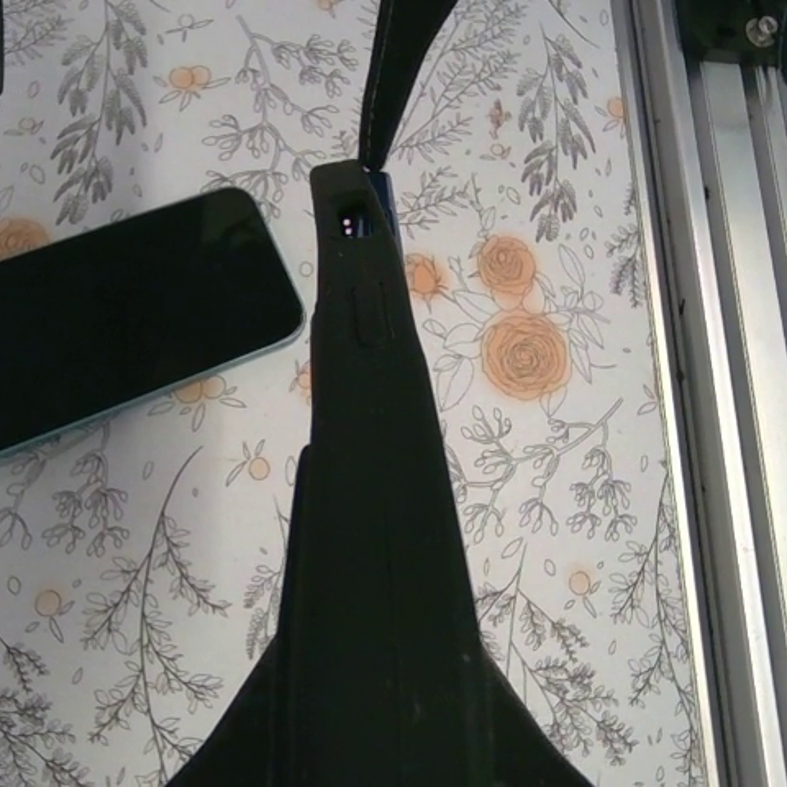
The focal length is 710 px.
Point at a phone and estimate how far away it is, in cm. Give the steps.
Pixel: (41, 340)
Endpoints: (65, 240), (125, 403)
Apparent span = sqrt((125 - 65)^2 + (403 - 240)^2) = 174 px
Real span ≈ 6.9 cm
Depth = focal length * real span / apparent span = 710 * 6.9 / 174 = 28.2 cm
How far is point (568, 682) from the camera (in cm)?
27.6
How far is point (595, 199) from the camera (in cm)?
32.6
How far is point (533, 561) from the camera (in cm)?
28.5
